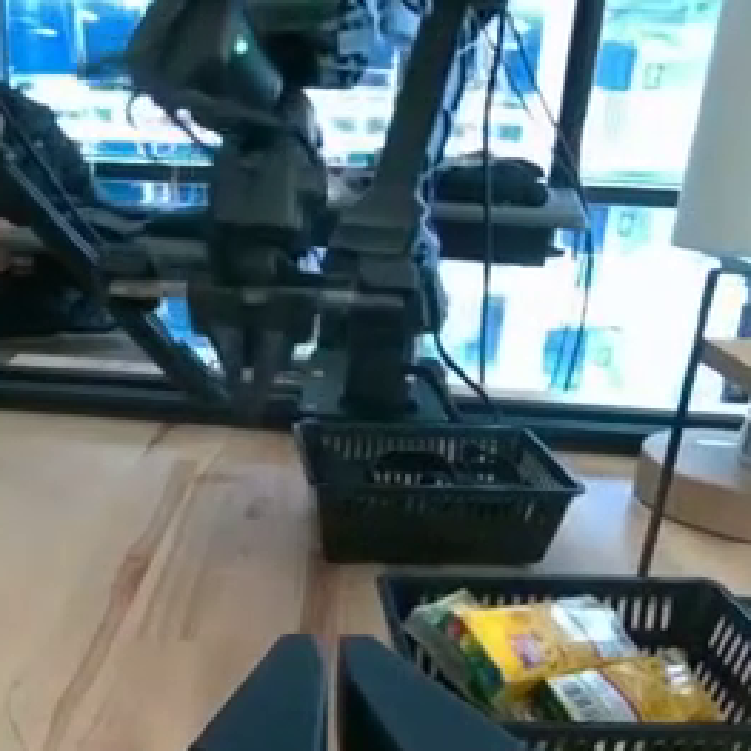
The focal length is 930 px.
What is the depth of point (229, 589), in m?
0.501
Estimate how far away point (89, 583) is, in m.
0.497
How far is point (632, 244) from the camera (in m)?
3.075
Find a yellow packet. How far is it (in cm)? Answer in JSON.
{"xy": [563, 635], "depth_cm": 37.0}
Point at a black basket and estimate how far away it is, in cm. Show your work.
Location: (444, 492)
Edges: (314, 490), (577, 495)
Span in pixels = √((577 - 314)² + (495 - 490)²) = 263 px
True span ≈ 14.6 cm
Depth = focal length · true span / span in pixels = 930 · 14.6 / 263 = 51.6 cm
